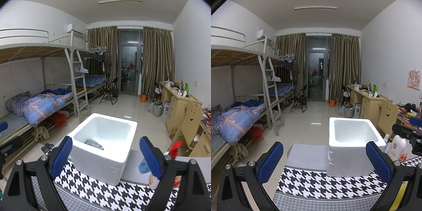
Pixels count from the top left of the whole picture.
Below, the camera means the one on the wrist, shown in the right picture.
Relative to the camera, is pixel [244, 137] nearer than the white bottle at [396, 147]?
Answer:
no
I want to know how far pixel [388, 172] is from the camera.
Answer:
Pixel [388, 172] sits about 4.9 centimeters away.
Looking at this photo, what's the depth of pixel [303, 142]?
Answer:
It's roughly 157.1 centimeters from the lens.
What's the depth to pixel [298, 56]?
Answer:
Close to 332.1 centimeters.
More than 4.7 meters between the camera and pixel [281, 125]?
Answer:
no
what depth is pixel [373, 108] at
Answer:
162.5 centimeters, roughly.
